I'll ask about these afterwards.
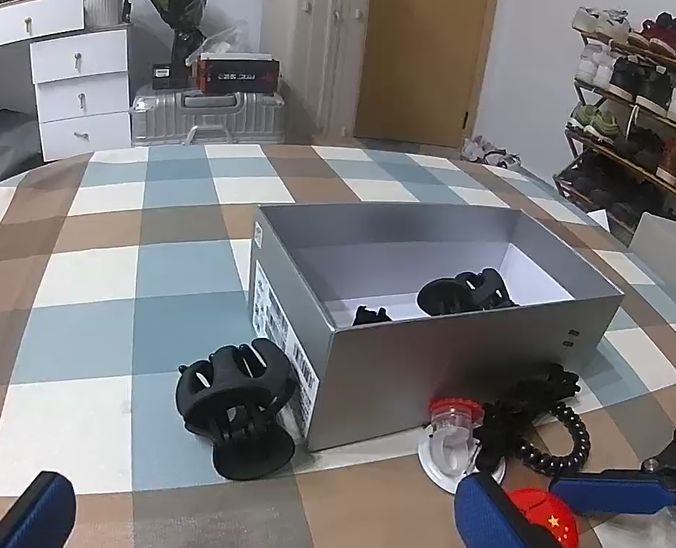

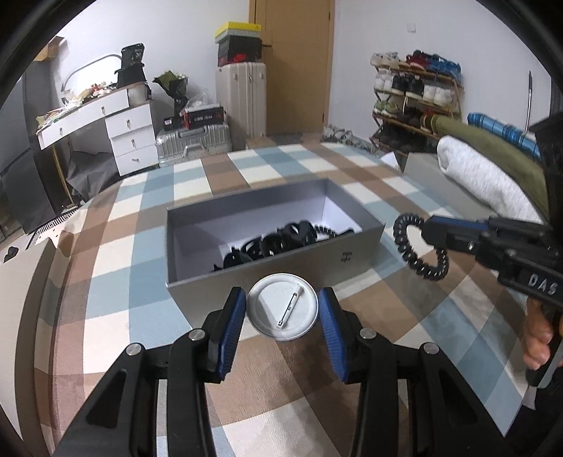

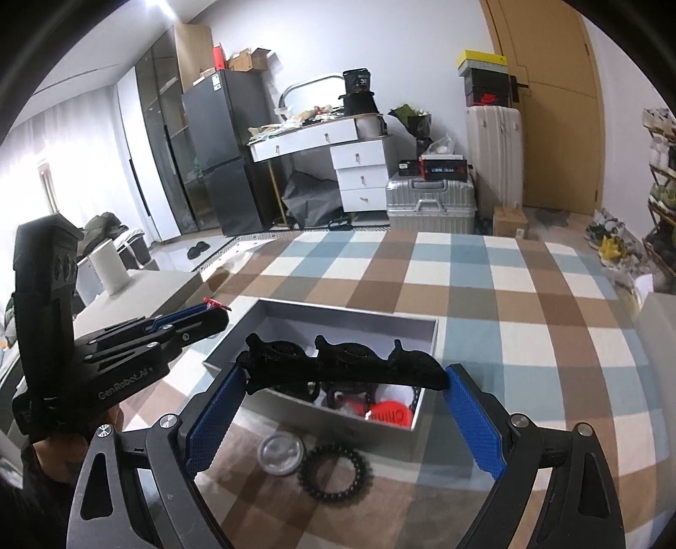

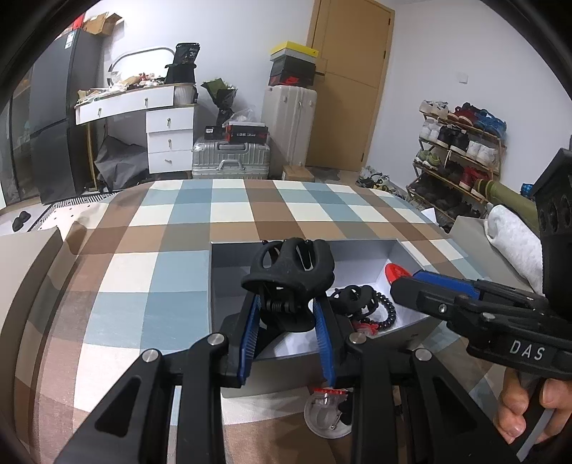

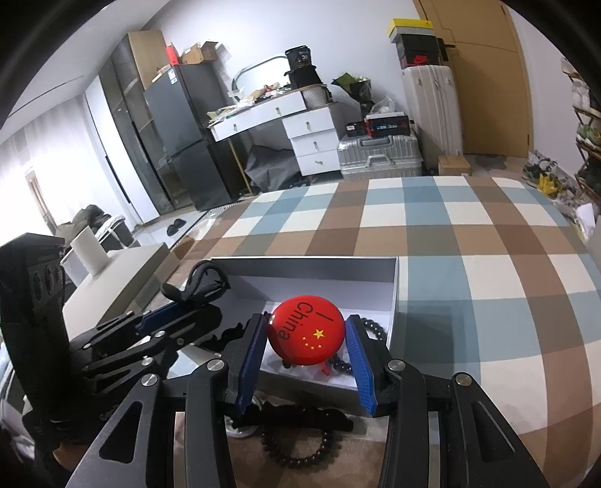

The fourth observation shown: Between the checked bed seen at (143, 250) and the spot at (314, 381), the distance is 232 mm.
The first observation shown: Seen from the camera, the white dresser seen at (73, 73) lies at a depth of 1213 mm.
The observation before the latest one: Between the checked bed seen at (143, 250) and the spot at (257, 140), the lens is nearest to the checked bed seen at (143, 250).
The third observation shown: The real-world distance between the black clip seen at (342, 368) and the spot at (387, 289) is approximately 253 mm.
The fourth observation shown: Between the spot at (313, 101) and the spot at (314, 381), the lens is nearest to the spot at (314, 381).
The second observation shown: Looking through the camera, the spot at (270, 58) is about 1574 mm away.
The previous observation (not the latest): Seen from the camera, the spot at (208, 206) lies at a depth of 334 mm.
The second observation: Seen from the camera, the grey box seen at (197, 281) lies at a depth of 128 mm.
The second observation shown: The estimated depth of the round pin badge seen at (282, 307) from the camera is 120 mm.
